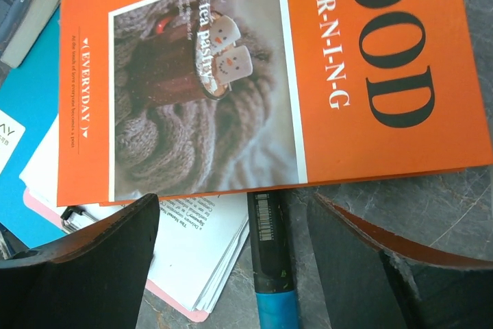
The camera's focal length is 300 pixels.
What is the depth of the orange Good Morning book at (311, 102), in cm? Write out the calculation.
Actual size ≈ 27.3 cm
Opposite edges: (59, 102), (482, 102)
Size in pixels = 482 - 59 = 423 px
Distance from the camera = focal length · actual size / size in pixels = 300 · 27.3 / 423 = 19.4 cm
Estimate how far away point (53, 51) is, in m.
0.304
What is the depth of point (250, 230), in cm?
21.5
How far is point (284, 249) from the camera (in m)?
0.205
